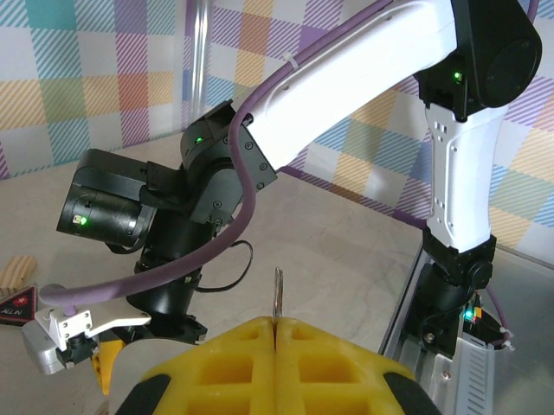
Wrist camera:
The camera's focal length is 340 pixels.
In camera coordinates, the spot at pixel (373, 197) has a depth of 860 mm.
Measured in 3D, the distance from the spot at pixel (497, 300) to the spot at pixel (359, 382) is 634 mm.
The distance from the camera to the spot at pixel (353, 375) comes out to 65 mm.
Going straight from the spot at pixel (373, 197) to the spot at pixel (442, 231) covers 430 mm.
